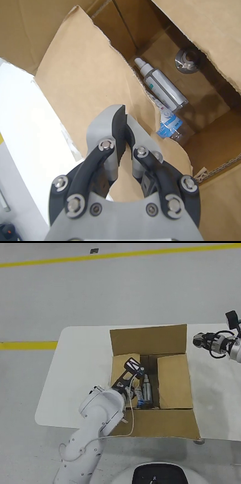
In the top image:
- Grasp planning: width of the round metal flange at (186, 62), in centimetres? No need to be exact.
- 5 cm.
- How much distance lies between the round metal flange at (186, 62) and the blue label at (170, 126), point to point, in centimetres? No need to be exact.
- 14 cm.
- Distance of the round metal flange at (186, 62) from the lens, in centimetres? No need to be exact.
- 27 cm.
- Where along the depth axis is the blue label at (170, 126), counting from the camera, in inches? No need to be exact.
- 9 in.
